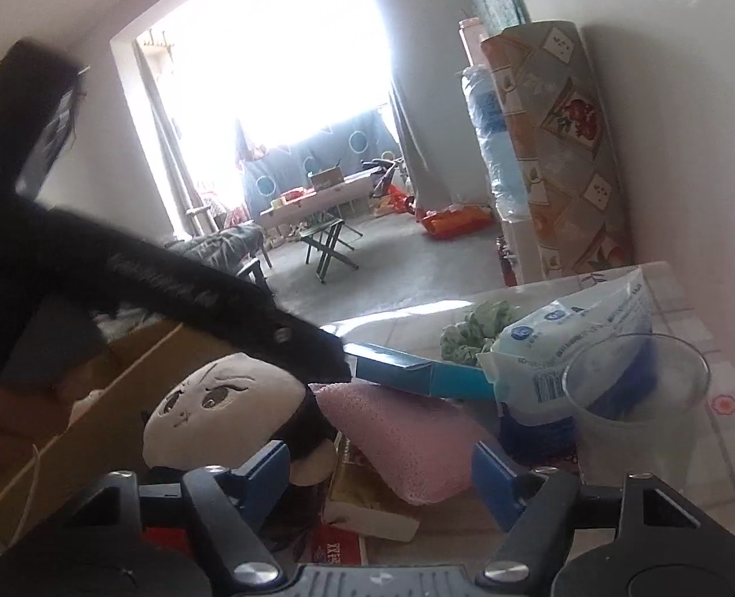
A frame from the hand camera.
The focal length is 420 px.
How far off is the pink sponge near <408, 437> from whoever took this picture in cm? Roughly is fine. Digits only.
21
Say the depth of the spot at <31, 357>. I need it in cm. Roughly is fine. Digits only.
12
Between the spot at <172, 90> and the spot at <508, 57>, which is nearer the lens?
spot at <508, 57>
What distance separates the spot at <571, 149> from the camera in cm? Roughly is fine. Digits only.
67
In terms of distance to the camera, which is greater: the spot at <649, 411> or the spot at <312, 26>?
spot at <312, 26>
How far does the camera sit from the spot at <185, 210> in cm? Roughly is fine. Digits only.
316
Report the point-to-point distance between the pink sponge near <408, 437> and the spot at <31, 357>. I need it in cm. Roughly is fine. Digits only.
17
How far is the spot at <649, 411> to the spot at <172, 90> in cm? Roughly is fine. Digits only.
408
